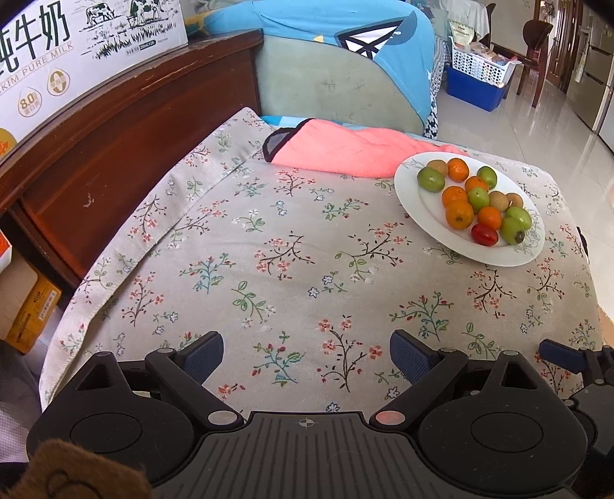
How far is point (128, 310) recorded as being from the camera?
249 millimetres

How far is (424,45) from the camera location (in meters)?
0.323

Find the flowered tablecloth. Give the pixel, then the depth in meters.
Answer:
(268,250), 0.279 meters

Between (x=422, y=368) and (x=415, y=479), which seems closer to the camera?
(x=415, y=479)

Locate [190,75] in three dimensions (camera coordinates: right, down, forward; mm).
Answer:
(-160, -259, 304)

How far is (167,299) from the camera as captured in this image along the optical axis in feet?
0.832

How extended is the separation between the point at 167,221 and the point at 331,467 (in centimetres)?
32.6

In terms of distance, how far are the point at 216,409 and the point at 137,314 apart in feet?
0.762

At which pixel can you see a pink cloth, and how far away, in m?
(337, 150), 0.356 m

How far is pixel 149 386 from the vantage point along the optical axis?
0.080 meters

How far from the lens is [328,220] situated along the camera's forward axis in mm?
301

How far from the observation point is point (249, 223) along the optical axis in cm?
30.4

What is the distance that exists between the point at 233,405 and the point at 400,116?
486 mm

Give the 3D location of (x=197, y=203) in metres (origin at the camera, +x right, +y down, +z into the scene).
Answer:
(-0.141, -0.080, 0.341)

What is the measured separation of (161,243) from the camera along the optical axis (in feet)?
0.990

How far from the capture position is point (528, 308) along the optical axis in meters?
0.221

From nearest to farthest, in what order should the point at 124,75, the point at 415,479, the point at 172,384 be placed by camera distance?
the point at 415,479
the point at 172,384
the point at 124,75

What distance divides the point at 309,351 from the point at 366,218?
0.156 meters

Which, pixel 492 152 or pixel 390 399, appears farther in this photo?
pixel 492 152
